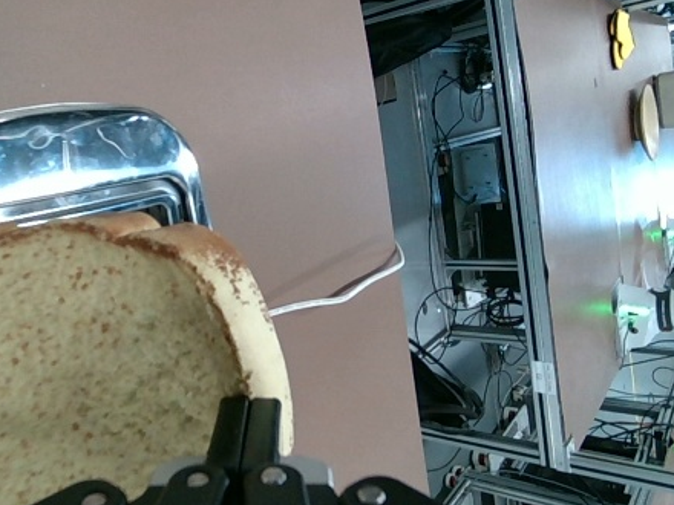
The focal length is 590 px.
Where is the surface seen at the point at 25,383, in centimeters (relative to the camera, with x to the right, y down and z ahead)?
(-10.6, 4.5, 19.6)

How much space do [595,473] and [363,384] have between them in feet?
3.408

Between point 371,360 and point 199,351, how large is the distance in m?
0.650

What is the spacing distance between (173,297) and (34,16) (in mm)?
375

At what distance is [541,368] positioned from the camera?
147.6cm

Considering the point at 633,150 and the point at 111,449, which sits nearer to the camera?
the point at 111,449

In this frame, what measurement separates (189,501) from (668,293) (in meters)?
2.059

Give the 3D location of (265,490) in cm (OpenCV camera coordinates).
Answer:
(-1.4, 4.5, 11.5)

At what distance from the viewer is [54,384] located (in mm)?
191

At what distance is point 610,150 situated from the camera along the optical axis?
1.942m

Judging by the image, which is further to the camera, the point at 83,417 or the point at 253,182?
the point at 253,182

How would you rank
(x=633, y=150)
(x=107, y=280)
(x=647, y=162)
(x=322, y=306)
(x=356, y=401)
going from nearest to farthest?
(x=107, y=280), (x=322, y=306), (x=356, y=401), (x=633, y=150), (x=647, y=162)

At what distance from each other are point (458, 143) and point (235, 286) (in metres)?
2.549

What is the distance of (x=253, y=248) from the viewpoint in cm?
62.1

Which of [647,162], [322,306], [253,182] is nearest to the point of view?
[253,182]

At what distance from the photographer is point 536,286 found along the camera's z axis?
143.3cm

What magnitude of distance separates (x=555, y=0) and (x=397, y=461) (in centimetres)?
125.8

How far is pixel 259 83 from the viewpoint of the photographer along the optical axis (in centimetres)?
62.8

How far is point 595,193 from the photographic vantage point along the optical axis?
5.855 ft

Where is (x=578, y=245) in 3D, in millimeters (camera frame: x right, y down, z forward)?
(636, -21, 1624)

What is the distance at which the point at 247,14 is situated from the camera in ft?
2.010

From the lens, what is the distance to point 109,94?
1.573 feet

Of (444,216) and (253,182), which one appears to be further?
(444,216)
